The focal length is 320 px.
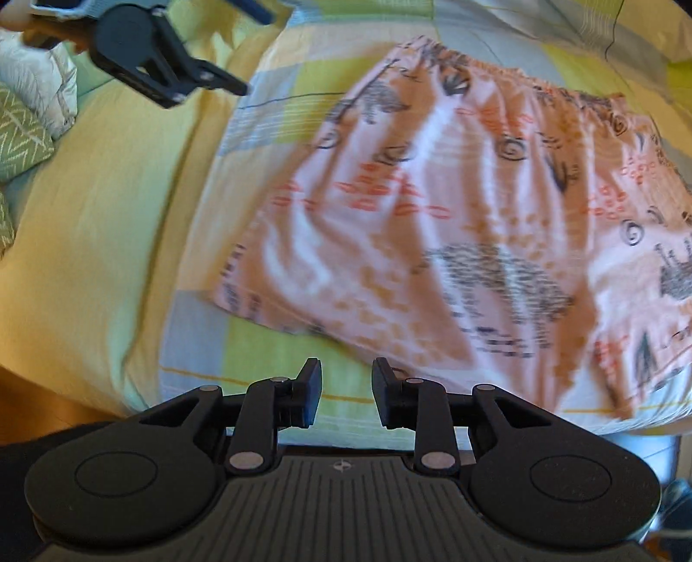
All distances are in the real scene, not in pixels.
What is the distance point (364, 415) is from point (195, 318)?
0.16 metres

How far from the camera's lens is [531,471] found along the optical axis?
4.9 centimetres

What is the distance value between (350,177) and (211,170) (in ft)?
0.49

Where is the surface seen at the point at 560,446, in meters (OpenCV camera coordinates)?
(0.047, 0.033, 0.054)

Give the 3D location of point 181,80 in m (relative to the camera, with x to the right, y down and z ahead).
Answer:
(-0.120, -0.157, 0.178)

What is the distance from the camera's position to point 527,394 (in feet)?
0.70

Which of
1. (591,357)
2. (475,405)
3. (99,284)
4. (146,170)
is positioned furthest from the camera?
(146,170)

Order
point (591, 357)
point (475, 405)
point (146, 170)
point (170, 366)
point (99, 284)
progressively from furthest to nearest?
point (146, 170) > point (99, 284) > point (170, 366) > point (591, 357) > point (475, 405)

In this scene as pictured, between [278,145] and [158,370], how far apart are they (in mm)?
244

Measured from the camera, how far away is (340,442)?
0.731ft

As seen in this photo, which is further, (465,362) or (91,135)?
(91,135)

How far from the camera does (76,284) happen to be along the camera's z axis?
28.2cm

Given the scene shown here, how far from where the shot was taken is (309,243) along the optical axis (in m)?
0.26

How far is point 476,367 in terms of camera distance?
0.22 meters

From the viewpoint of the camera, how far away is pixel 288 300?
246 mm

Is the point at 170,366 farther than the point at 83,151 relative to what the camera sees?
No

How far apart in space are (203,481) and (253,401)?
33 millimetres

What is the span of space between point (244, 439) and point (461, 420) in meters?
0.06

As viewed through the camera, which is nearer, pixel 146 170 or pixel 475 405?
pixel 475 405

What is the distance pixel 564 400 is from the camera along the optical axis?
0.21 m

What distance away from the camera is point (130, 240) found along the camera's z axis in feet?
0.99

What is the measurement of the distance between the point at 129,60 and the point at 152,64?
0.02 meters

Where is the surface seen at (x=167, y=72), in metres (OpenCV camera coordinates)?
(-0.125, -0.154, 0.162)
